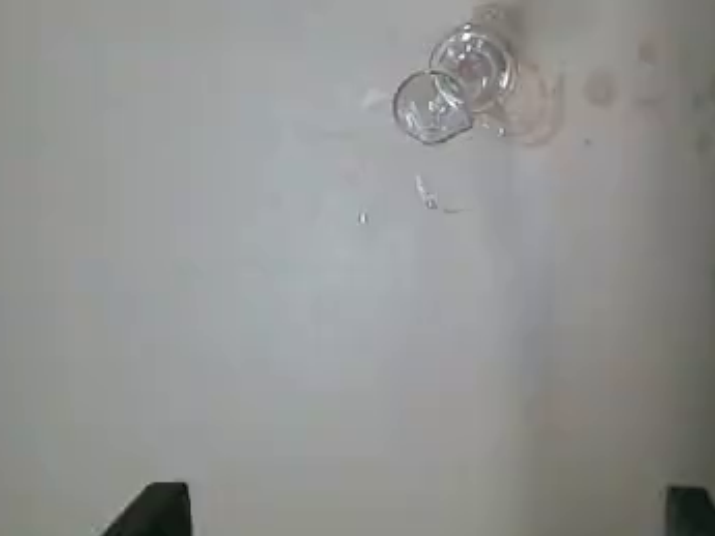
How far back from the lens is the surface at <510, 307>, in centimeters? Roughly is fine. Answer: roughly 59 cm
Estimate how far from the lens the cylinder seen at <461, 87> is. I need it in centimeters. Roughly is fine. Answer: roughly 55 cm
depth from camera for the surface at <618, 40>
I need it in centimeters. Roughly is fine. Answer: roughly 52 cm
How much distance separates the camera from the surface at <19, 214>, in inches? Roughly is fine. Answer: roughly 25 in
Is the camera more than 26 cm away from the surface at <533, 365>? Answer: yes
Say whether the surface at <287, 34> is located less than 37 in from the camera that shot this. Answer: yes
